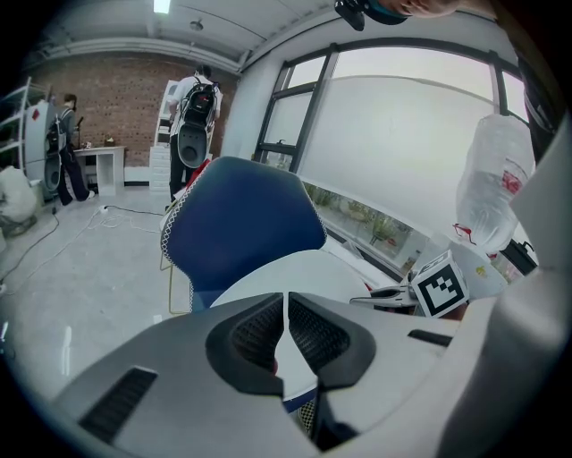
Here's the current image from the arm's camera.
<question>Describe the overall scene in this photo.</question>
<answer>A wide-angle view from a gripper shows a bright indoor room with a blue chair beside a round white surface. Two people wearing backpack-like gear stand towards the back, near a brick wall and white furniture. Large dark-framed windows with a pale blind line the right side.</answer>
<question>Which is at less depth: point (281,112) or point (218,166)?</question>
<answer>point (218,166)</answer>
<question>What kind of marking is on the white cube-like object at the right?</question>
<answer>A black-and-white square fiducial marker</answer>
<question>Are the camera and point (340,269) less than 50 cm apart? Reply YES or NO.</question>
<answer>YES</answer>
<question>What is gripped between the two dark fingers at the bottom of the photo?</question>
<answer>Nothing visible</answer>
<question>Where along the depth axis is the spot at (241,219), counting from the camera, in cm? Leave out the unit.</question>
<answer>32.7</answer>
